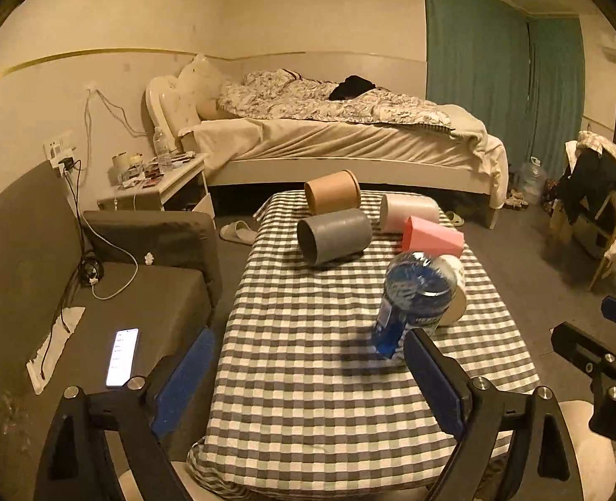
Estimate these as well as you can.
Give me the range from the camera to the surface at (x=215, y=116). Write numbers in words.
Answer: One hundred forty-six centimetres.
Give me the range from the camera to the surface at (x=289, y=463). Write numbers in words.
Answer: Seventeen centimetres.
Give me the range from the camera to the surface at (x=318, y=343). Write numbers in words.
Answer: Twenty-eight centimetres.
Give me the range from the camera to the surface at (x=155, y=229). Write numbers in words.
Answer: Sixty-nine centimetres.
